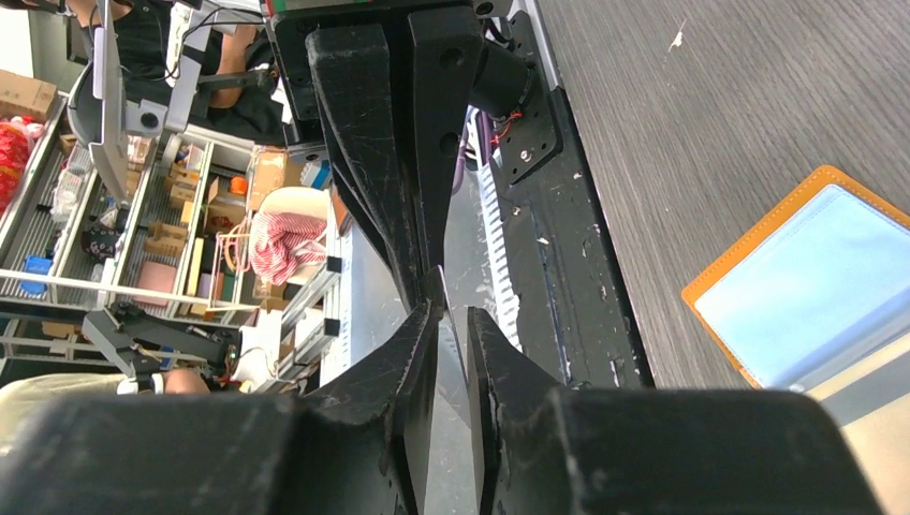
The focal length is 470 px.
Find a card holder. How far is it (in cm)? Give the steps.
Position in the image: (797, 300)
Endpoints: (759, 222), (874, 350)
Apparent span = √((874 - 759)² + (350 - 222)²) = 172 px
Physical span ≈ 8.1 cm
Distance = focal length · physical span / apparent span = 470 · 8.1 / 172 = 22.1 cm
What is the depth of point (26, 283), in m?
3.06
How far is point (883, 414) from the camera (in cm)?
19.9
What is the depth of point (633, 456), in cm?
3.1
